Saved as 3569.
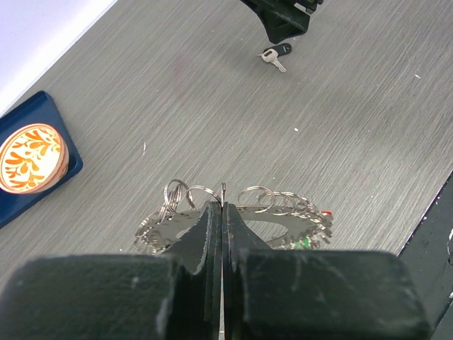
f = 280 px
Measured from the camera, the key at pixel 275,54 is 0.451 m away.
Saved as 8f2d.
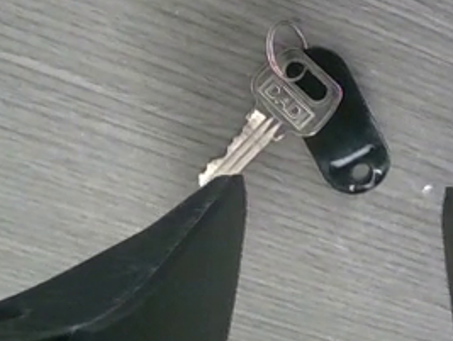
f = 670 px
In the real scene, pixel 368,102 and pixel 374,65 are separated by 0.012 m, point to point.
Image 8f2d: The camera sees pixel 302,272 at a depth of 0.214 m.
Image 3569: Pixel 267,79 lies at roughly 0.440 m from the camera.
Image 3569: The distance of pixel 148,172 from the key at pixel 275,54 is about 0.278 m.
